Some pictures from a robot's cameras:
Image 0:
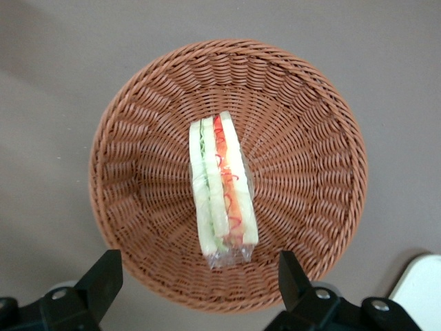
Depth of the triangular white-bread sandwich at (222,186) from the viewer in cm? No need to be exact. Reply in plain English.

The triangular white-bread sandwich at (222,186) sits 23 cm from the camera.

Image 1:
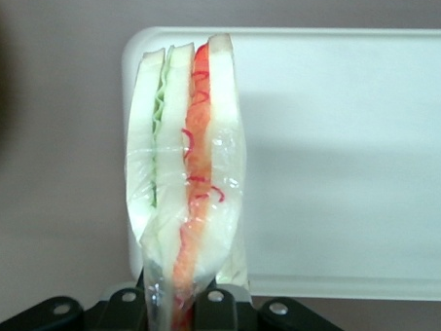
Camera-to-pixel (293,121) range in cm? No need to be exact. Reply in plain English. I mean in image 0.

The distance between the lens and pixel (293,121) is 31 cm.

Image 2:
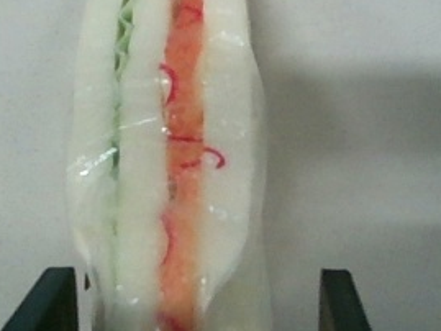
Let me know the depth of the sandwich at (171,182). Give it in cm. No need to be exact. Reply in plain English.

The sandwich at (171,182) sits 16 cm from the camera.

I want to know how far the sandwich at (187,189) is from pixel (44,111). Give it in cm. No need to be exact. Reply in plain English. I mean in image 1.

Between the sandwich at (187,189) and pixel (44,111), the distance is 28 cm.

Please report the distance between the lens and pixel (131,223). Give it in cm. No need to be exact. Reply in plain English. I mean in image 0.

The camera sees pixel (131,223) at a depth of 31 cm.

